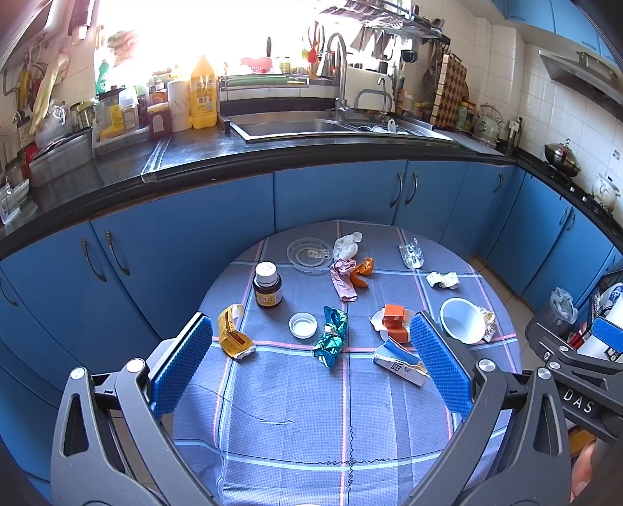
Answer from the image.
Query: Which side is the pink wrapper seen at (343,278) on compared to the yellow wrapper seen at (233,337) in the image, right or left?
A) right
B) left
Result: A
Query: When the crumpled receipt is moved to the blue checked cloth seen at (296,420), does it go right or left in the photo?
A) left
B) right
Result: A
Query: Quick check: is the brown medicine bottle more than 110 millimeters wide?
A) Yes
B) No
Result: B
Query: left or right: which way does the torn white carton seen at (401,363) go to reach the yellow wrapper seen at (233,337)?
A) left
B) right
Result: A
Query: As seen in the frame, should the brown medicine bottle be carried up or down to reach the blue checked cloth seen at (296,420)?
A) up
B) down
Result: B
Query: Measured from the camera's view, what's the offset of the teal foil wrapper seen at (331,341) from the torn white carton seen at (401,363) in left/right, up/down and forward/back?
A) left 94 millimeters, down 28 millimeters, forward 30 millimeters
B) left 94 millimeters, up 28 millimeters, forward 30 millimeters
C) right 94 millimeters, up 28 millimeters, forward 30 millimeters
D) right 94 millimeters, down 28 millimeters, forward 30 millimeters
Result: B
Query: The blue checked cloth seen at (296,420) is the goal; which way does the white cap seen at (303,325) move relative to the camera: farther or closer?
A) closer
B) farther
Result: A
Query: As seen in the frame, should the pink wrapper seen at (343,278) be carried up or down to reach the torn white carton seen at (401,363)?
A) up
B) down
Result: B
